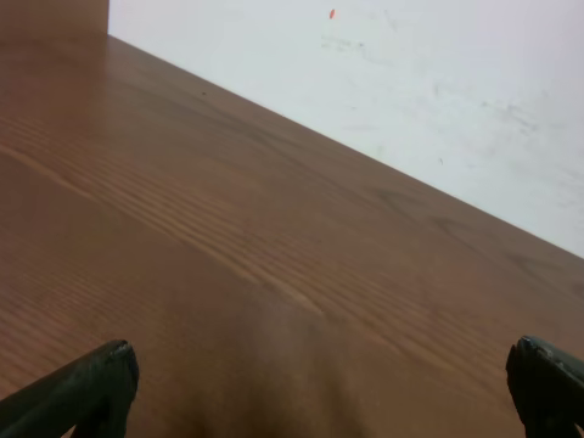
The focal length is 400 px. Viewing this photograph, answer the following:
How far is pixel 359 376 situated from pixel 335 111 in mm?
425

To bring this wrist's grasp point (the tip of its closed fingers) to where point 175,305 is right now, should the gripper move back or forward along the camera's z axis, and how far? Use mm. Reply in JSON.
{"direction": "forward", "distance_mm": 203}

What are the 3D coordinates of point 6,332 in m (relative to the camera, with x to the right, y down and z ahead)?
(-0.170, 0.068, 0.248)

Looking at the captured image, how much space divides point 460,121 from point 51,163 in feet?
1.65

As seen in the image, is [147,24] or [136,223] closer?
[136,223]

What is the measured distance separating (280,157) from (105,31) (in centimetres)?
40.3

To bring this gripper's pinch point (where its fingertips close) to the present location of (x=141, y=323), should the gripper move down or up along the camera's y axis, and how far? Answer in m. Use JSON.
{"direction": "down", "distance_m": 0.038}

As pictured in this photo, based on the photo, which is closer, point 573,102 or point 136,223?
point 136,223

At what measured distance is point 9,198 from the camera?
0.33 m

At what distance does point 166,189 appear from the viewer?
404 mm

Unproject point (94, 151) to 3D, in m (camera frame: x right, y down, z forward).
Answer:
(-0.200, -0.069, 0.417)

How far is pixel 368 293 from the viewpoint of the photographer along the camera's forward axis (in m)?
0.37

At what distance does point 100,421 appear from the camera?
0.282ft

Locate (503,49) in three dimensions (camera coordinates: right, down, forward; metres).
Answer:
(0.275, -0.221, 0.490)

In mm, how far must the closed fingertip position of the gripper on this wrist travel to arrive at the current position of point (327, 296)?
260

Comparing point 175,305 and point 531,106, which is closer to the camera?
point 175,305

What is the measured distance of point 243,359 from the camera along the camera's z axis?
0.28 metres

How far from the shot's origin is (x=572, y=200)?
542 millimetres

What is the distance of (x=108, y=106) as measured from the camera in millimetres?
498

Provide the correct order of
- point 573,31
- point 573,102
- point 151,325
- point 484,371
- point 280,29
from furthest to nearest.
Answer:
point 280,29, point 573,102, point 573,31, point 484,371, point 151,325

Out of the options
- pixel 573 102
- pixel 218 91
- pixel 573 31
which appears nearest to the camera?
pixel 573 31

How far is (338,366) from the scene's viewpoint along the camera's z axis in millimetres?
296

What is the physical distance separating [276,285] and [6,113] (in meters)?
0.33

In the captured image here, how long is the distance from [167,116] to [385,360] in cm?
40.1

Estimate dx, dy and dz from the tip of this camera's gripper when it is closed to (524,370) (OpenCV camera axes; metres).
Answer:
(0.046, 0.001, -0.010)

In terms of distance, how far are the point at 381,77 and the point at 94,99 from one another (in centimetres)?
37.9

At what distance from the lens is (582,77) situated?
472mm
